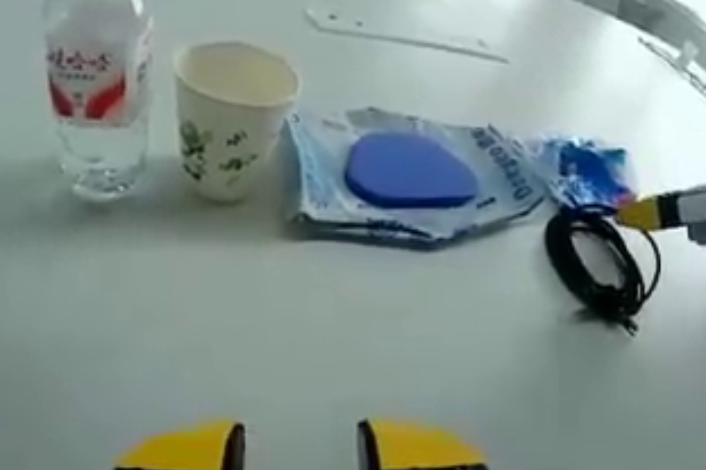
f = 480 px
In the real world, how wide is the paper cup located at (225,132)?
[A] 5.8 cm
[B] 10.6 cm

A

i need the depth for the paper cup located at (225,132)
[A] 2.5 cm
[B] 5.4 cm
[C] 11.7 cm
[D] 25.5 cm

D

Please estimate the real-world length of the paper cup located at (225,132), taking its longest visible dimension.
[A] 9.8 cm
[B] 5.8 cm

A

